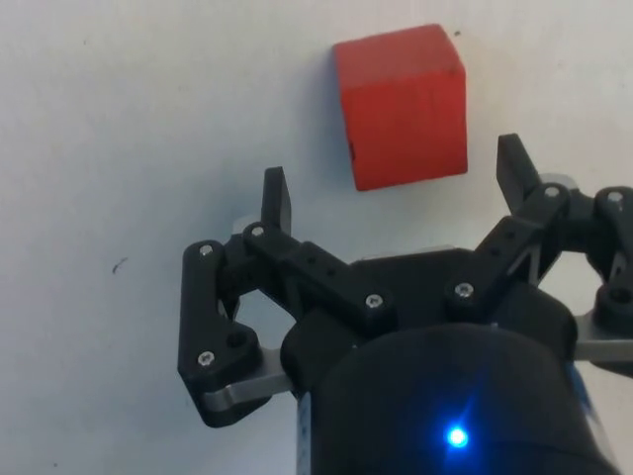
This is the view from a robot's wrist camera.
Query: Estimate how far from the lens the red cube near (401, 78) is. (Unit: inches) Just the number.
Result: 9.2
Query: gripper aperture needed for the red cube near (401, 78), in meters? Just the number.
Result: 0.047
